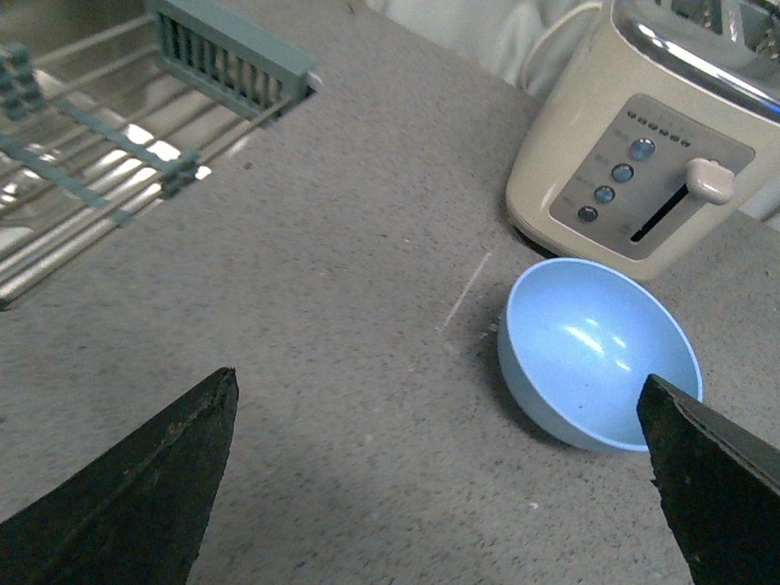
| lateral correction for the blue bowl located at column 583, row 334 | right |
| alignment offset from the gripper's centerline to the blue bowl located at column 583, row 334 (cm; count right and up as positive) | 13.4, -13.6 |
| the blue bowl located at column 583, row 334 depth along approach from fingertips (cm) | 22.1 |
